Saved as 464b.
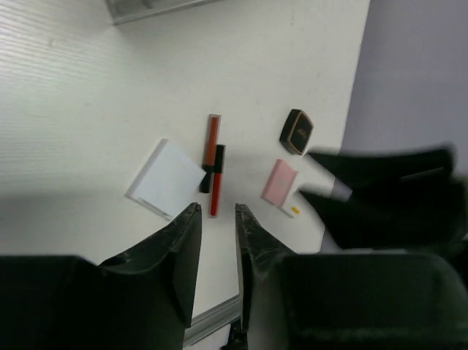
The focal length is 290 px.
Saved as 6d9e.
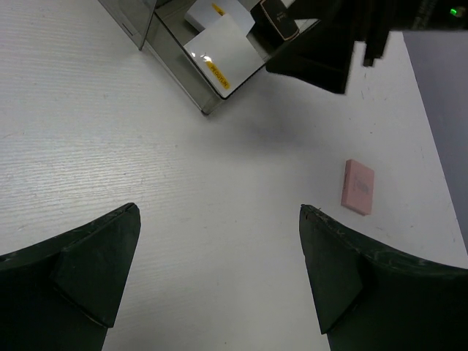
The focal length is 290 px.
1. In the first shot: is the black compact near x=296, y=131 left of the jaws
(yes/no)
no
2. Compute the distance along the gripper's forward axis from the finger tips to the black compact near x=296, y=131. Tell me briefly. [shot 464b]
About 29.0 centimetres, forward only.
